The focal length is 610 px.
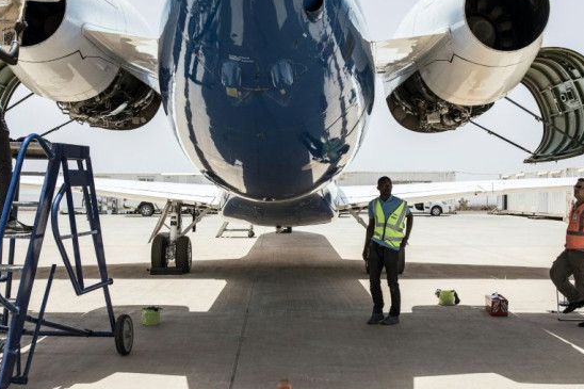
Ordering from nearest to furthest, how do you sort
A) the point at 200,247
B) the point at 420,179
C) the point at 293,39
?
the point at 293,39, the point at 200,247, the point at 420,179

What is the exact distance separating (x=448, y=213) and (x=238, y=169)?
46.2 metres

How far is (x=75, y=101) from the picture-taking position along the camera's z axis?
6887mm

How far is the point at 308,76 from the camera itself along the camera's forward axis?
4524 mm

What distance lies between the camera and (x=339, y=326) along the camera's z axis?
706 cm

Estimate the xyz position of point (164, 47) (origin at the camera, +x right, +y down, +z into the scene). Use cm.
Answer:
(-99, -114, 480)

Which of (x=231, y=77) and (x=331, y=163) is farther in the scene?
(x=331, y=163)

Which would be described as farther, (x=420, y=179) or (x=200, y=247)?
(x=420, y=179)

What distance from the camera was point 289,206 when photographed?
9624mm

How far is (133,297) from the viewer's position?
9253 mm

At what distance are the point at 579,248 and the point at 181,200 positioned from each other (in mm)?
7489

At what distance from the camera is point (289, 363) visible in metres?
5.40

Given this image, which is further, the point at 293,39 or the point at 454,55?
the point at 454,55

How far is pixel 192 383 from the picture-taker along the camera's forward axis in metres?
4.82

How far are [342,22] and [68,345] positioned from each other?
13.6ft

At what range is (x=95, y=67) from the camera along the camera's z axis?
6.44 meters

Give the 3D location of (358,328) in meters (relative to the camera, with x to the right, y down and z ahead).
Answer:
(0.76, 1.53, 6.95)

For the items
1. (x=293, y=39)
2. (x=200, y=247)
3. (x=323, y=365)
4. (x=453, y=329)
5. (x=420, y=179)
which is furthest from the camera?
(x=420, y=179)

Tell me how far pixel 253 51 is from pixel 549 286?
26.6 feet

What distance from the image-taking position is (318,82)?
4636mm

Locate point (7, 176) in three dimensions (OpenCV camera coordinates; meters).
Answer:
(-2.35, -0.15, 5.10)

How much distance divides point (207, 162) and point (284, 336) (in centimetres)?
218

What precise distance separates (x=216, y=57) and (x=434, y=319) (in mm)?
4671
